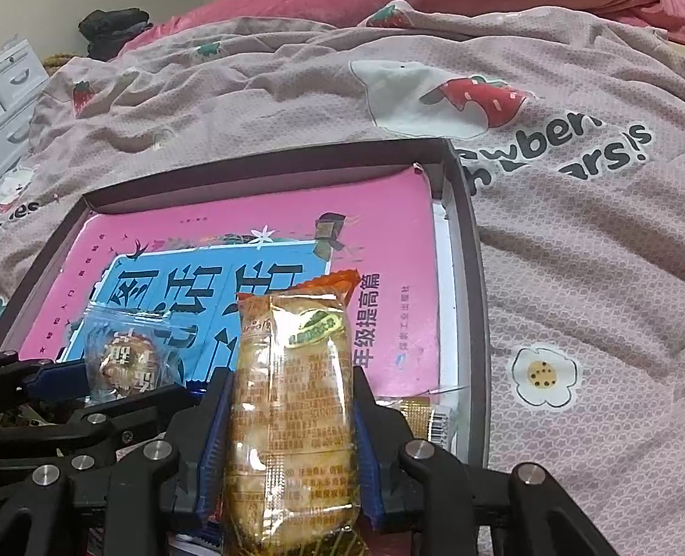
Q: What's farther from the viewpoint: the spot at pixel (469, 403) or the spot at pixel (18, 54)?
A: The spot at pixel (18, 54)
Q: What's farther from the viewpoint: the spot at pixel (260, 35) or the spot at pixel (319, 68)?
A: The spot at pixel (260, 35)
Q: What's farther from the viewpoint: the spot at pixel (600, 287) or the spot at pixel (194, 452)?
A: The spot at pixel (600, 287)
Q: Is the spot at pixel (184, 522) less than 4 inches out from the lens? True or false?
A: True
